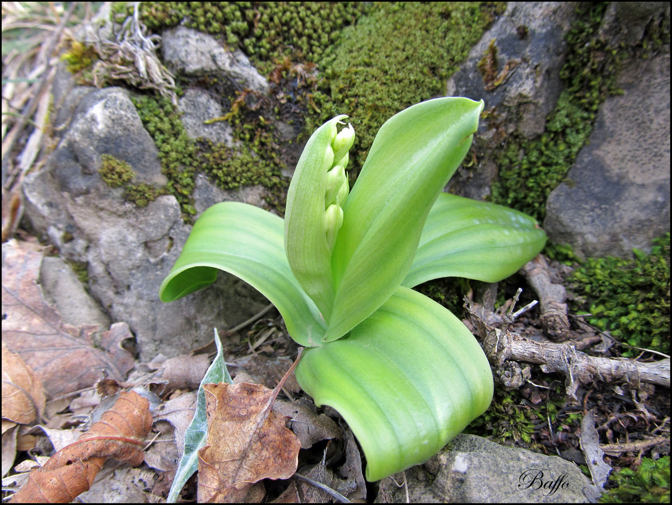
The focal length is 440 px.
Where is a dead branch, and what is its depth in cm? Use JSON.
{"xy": [548, 297], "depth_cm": 21.3}
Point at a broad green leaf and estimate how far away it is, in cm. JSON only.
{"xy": [395, 204], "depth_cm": 14.4}
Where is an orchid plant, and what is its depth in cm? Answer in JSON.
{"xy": [376, 277], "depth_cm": 15.6}
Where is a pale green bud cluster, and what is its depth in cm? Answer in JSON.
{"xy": [336, 181], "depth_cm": 15.8}
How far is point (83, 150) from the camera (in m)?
0.234
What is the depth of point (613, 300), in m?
0.209
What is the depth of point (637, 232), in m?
0.221
